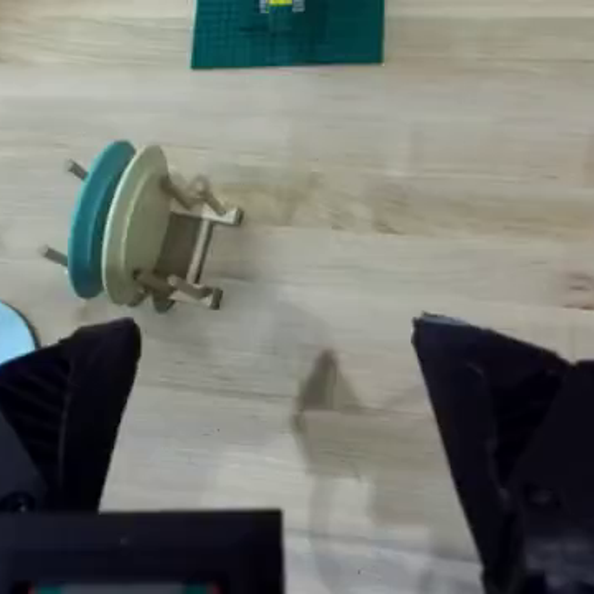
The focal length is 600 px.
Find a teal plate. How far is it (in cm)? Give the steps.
Pixel: (113, 159)
Edges: (78, 294), (113, 143)
Size in pixels = sqrt((113 - 78)^2 + (294 - 143)^2) = 155 px
Physical size ≈ 10.4 cm
Depth = focal length * physical size / size in pixels = 600 * 10.4 / 155 = 40.3 cm
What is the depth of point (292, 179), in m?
0.483
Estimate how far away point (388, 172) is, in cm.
47.0
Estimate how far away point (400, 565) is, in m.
0.414
